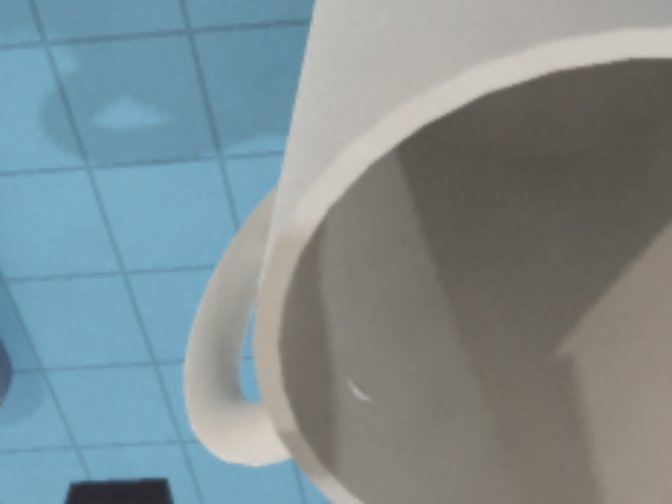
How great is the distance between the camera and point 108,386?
289 millimetres

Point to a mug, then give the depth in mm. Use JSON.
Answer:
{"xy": [592, 221], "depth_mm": 206}

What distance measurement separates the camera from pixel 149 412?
0.968 ft

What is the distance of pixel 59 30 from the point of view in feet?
0.74

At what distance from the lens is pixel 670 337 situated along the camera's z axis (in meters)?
0.17
